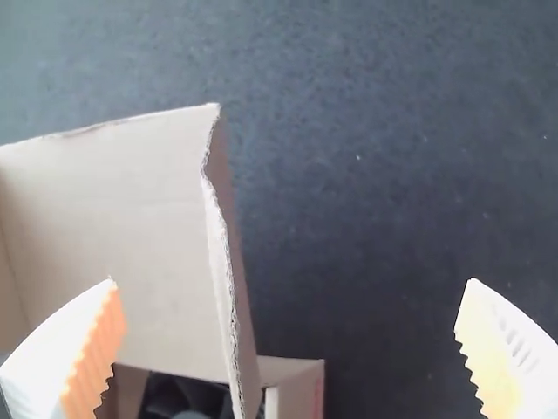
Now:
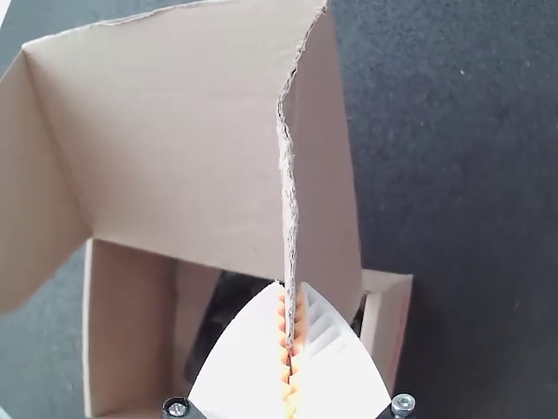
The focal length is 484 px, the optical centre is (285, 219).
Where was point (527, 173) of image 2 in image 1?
[428, 248]
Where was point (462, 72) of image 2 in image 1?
[358, 157]
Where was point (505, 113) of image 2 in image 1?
[403, 194]
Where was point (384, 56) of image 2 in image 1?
[283, 151]
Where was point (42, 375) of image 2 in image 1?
out of view
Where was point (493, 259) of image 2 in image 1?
[401, 334]
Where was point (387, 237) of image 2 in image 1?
[297, 325]
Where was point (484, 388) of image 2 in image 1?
out of view
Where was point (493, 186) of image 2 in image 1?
[394, 266]
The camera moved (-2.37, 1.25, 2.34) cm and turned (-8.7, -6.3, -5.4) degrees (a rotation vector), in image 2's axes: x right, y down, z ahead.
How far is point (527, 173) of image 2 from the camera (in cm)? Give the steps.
In image 1: (428, 248)
Lens distortion: too large to triangulate
Depth ≈ 24.7 cm
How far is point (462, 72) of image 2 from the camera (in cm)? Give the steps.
In image 1: (358, 157)
Lens distortion: too large to triangulate
Depth ≈ 26.5 cm
